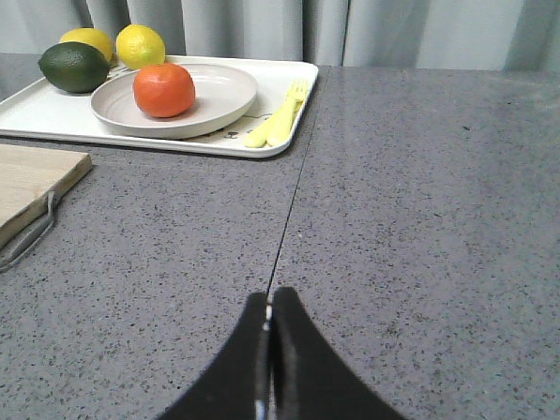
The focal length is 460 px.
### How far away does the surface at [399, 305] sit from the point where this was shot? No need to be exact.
Depth: 32 cm.

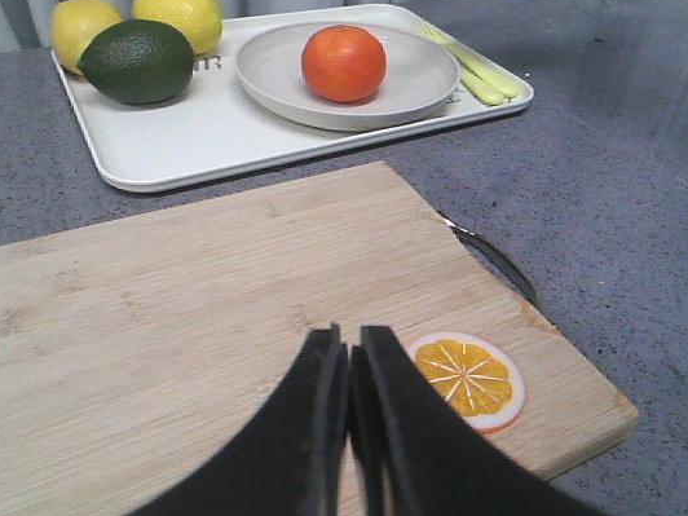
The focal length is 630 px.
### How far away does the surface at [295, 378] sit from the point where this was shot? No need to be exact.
Depth: 10 cm.

